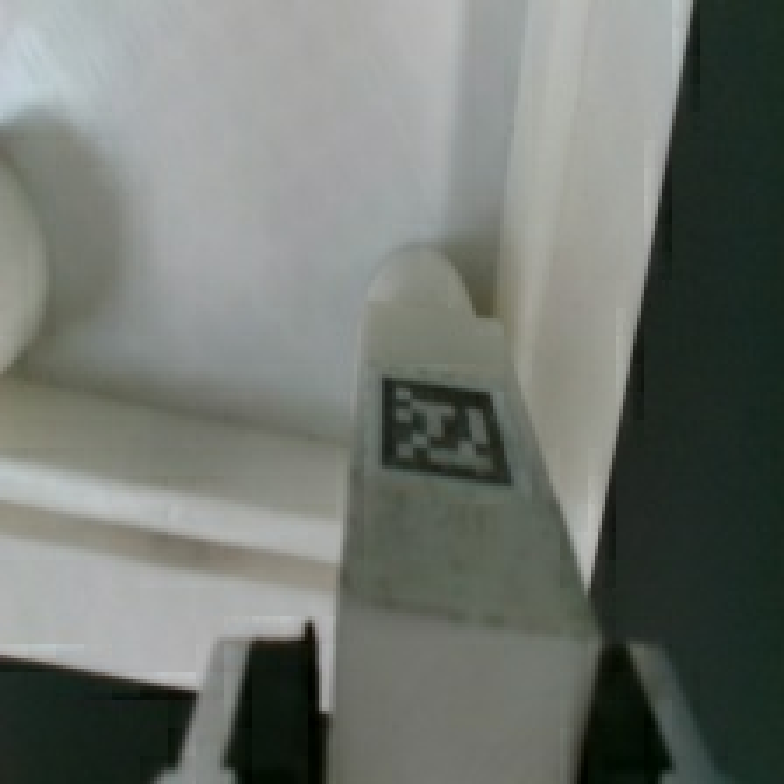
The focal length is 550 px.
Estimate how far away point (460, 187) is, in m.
0.14
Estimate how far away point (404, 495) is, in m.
0.07
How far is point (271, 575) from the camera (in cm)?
13.1
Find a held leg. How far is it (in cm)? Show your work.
Position in the image: (449, 526)
Edge pixels: (349, 514), (566, 526)
Span in the image = √((566 - 349)² + (526 - 514)²) = 217 px
Real span ≈ 2.8 cm
Depth = focal length · real span / span in the image = 550 · 2.8 / 217 = 7.1 cm
